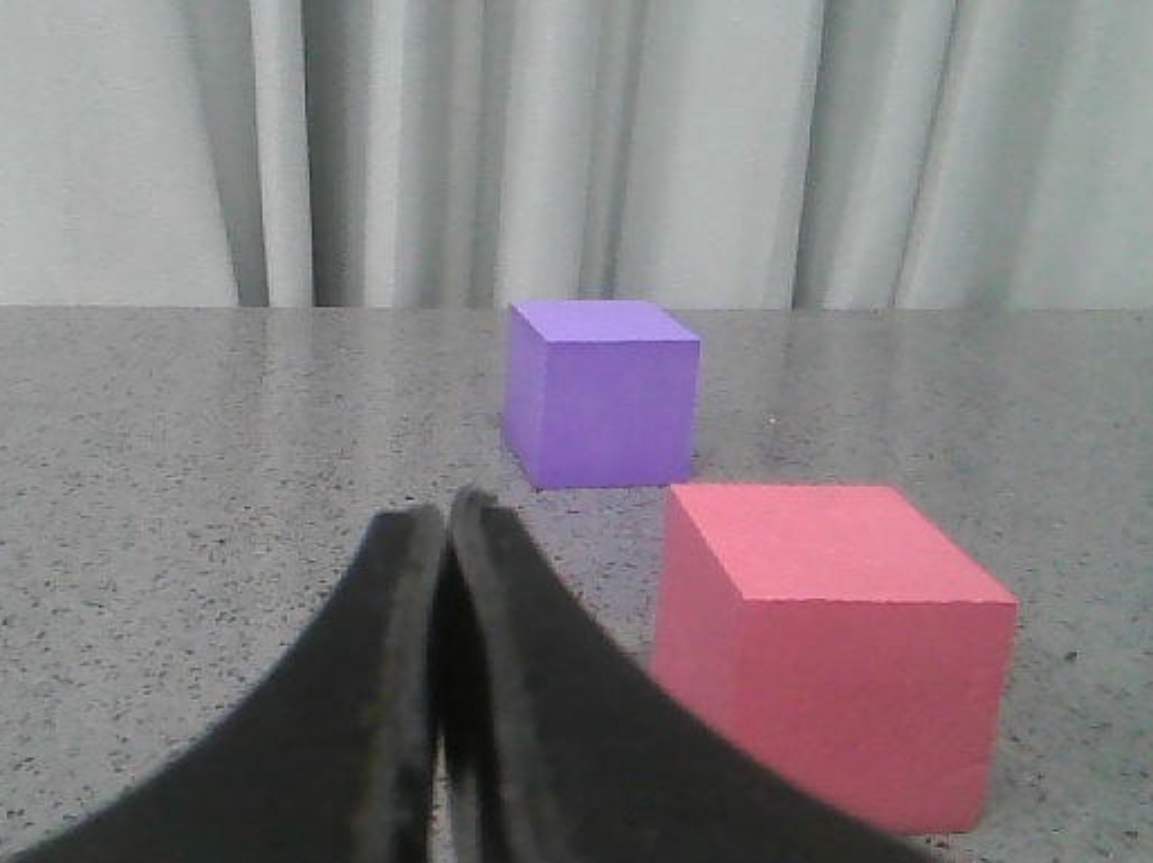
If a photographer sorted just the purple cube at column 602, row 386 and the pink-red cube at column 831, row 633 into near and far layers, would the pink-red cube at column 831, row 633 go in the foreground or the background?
The foreground.
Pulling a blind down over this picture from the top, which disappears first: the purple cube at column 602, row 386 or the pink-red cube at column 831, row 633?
The purple cube.
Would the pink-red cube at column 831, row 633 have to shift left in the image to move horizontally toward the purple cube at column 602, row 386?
Yes.
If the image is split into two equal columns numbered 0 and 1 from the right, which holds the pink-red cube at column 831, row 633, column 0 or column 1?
Column 0.
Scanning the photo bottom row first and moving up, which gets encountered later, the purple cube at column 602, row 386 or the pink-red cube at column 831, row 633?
The purple cube.
